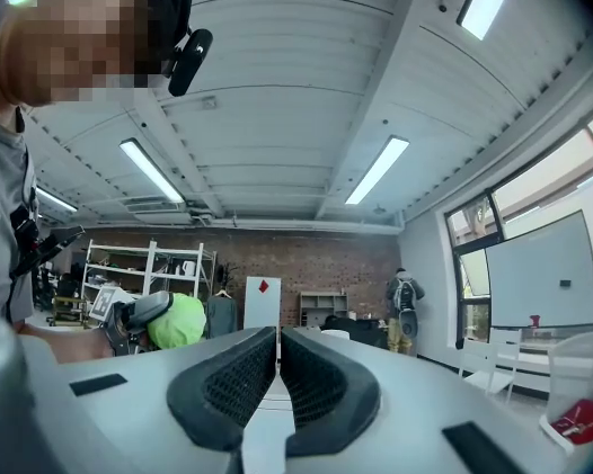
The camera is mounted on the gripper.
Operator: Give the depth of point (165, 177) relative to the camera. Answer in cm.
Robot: The camera is separated from point (165, 177) by 164 cm.
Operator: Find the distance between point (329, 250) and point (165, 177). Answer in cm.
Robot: Point (329, 250) and point (165, 177) are 299 cm apart.
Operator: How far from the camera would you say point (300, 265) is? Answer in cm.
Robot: Looking through the camera, point (300, 265) is about 324 cm away.
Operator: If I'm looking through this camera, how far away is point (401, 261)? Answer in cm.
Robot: Relative to the camera, point (401, 261) sits at a depth of 346 cm.
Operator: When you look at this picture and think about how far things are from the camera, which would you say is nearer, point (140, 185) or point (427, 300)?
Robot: Of point (140, 185) and point (427, 300), the lower depth value goes to point (140, 185).
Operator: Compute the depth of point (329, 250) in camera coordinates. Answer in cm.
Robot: From the lens, point (329, 250) is about 338 cm away.
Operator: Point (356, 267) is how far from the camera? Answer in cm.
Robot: The photo places point (356, 267) at a depth of 332 cm.
